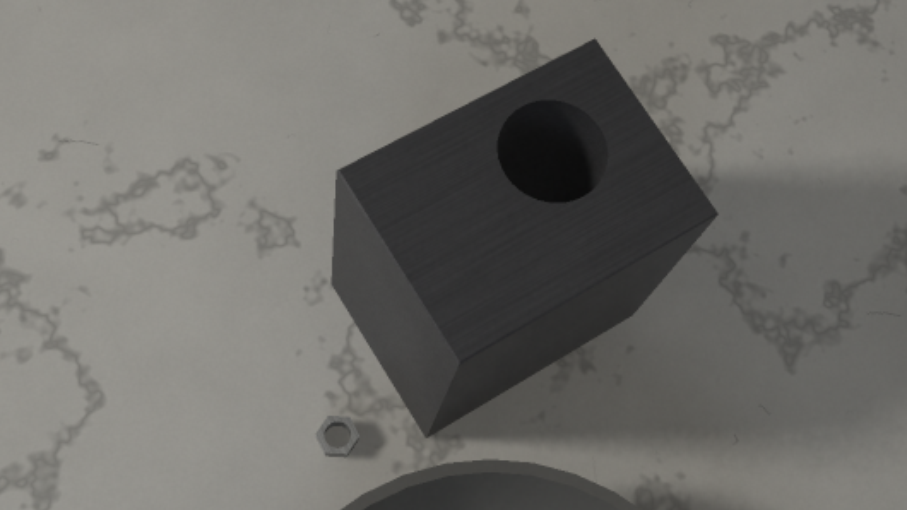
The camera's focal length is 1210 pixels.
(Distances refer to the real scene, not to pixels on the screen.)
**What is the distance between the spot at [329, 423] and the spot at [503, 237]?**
0.083 m

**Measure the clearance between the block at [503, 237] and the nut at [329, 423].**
0.015 m

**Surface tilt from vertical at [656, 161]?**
90 deg

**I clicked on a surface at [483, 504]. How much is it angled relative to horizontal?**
57 deg

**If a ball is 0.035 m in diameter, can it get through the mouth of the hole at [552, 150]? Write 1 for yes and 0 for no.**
0

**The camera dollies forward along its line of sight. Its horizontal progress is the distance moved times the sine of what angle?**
21 deg

